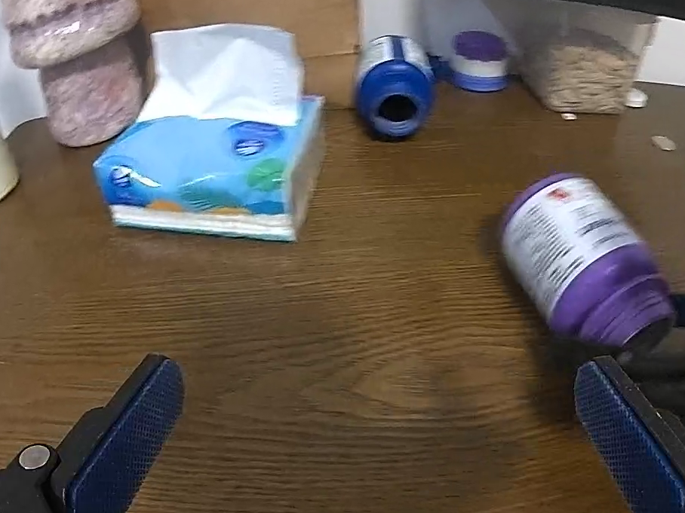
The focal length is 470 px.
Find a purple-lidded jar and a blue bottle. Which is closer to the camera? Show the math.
Purple-lidded jar: at (481, 60), depth ≈ 43.0 cm
Blue bottle: at (393, 88), depth ≈ 33.6 cm
Depths: 33.6 < 43.0
Closer: blue bottle
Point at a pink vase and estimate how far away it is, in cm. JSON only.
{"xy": [69, 9], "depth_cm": 28.4}
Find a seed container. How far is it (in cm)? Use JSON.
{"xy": [585, 65], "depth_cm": 38.5}
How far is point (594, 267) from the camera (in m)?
0.200
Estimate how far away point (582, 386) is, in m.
0.106
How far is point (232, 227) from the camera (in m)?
0.277
